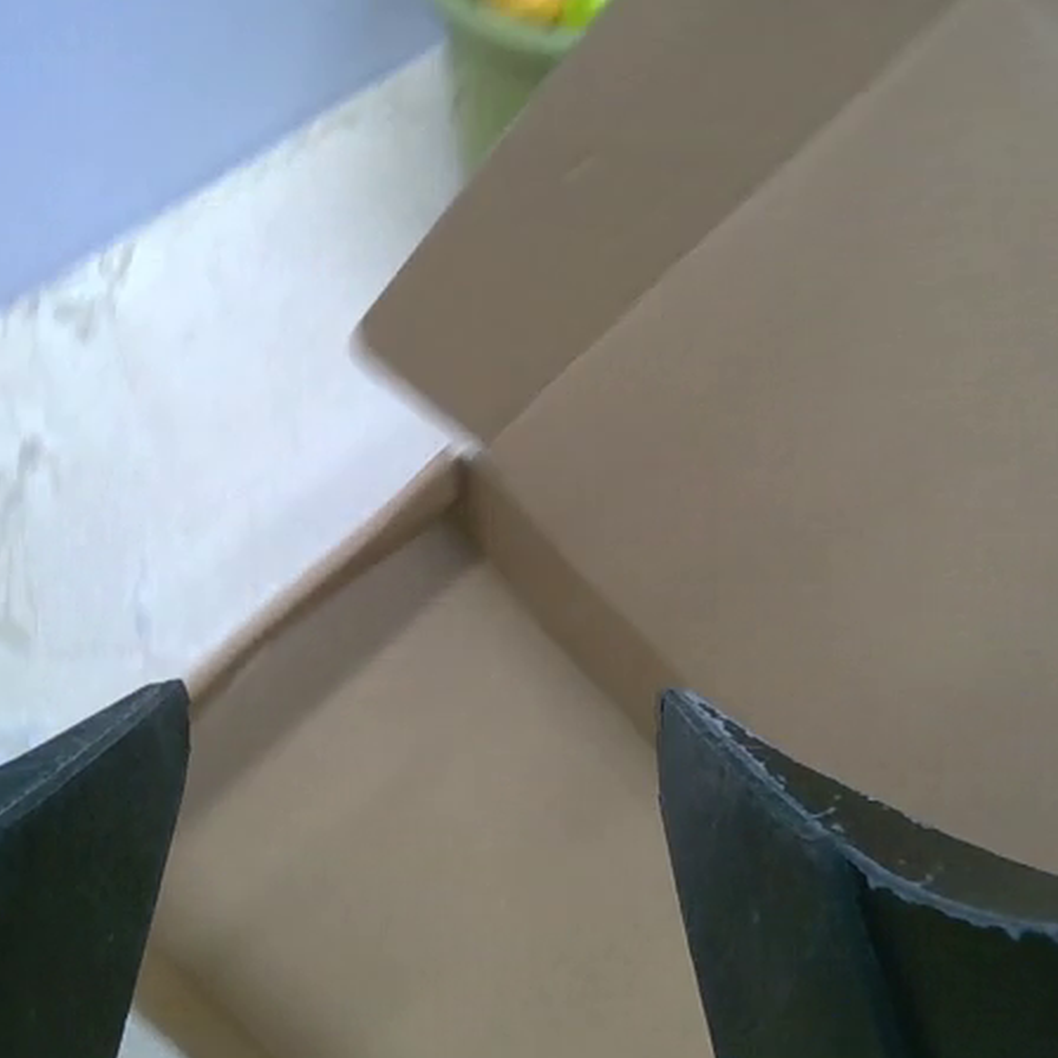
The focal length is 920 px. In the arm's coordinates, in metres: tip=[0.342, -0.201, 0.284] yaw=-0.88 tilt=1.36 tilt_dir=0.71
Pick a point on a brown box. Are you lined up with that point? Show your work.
Brown box: at (813, 315)
Going straight down, the gripper lands at: (481, 917)
Gap right in the image ≈ 0.094 m
Gap up in the image ≈ 0.113 m
Image right, in the arm's axes = (cos(yaw), sin(yaw)) = (cos(-0.88), sin(-0.88)) = (0.637, -0.771)
Image up, in the arm's axes = (-sin(yaw), cos(yaw)) = (0.771, 0.637)
Move = gap right × image right + gap up × image up = 0.094 × (0.637, -0.771) + 0.113 × (0.771, 0.637) = (0.147, 0.000) m
Target = tip + move = (0.342, -0.201) + (0.147, 0.000) = (0.489, -0.201) m
Distance to move = √(0.147² + 0.000²) = 0.147 m
Lined up (within 0.02 m)? 0.147 ≥ 0.02, so no
